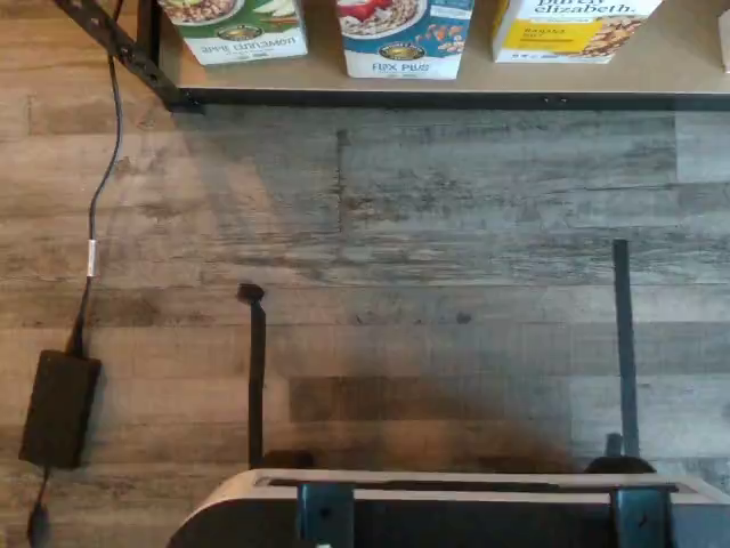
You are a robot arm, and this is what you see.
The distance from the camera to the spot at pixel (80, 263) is 34.8 inches.
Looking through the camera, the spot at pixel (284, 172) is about 34.5 inches away.
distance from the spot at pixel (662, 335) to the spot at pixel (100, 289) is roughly 27.8 inches
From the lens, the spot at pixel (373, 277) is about 34.2 inches away.
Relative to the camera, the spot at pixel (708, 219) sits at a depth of 33.6 inches.
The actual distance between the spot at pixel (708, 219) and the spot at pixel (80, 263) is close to 31.1 inches.
